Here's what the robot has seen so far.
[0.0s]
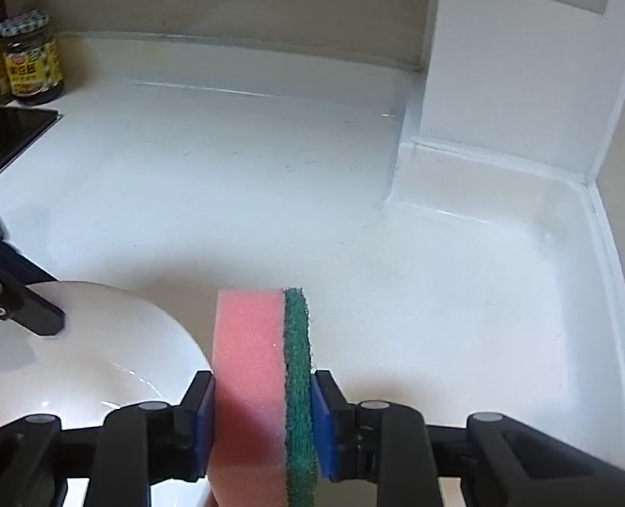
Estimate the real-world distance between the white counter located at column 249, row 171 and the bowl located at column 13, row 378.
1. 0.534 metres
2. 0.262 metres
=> 2.
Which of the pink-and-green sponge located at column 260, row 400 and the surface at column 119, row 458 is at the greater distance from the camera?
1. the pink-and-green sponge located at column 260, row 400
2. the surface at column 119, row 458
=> 1.
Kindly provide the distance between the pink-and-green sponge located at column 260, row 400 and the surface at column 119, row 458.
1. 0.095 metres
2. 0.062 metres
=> 2.
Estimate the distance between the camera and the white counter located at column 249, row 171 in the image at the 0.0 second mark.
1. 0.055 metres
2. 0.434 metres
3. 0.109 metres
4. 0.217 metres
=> 2.
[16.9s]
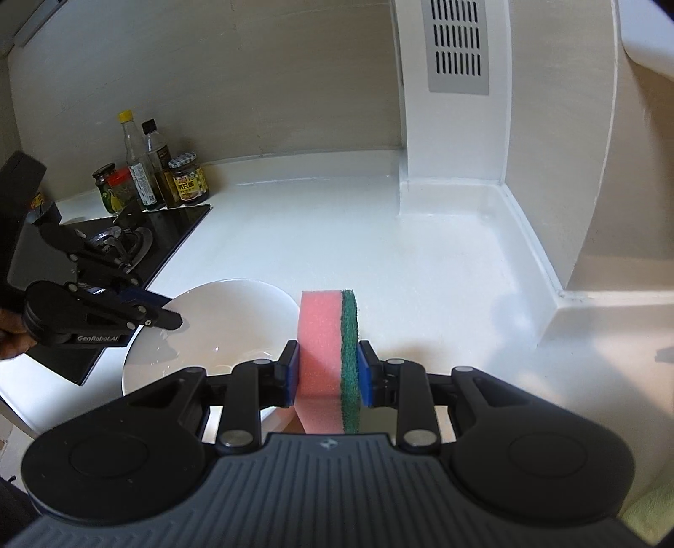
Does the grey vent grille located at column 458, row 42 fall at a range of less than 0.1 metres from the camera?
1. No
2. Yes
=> 1.
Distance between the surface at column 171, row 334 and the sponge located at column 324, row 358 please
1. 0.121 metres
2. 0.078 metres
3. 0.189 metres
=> 3.
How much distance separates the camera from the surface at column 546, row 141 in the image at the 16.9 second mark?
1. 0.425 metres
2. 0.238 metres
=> 2.
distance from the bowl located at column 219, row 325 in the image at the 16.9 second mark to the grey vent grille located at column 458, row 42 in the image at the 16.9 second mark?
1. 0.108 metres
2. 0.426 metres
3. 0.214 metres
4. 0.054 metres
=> 2.
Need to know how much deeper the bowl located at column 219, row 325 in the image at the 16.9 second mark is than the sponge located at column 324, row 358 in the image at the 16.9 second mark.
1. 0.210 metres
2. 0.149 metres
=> 2.
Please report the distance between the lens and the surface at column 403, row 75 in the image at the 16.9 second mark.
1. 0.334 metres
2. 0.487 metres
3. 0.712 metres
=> 1.
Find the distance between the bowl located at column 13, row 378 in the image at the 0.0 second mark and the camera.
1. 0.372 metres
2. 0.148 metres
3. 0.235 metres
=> 3.
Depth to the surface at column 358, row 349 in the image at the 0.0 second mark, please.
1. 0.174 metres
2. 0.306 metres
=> 2.
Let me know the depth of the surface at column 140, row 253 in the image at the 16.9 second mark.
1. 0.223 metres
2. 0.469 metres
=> 2.
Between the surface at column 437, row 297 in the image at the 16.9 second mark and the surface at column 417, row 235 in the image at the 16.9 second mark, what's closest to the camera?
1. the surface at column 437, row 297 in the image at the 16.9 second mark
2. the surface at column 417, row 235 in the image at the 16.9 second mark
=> 1.
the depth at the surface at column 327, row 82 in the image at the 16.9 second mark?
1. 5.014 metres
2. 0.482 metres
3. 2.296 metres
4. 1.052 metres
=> 2.
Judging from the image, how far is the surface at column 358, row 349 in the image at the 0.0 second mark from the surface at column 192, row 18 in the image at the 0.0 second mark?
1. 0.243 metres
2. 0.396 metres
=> 2.
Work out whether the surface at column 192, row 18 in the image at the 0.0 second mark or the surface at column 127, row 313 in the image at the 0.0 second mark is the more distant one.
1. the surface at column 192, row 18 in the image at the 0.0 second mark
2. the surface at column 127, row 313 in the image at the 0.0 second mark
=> 1.
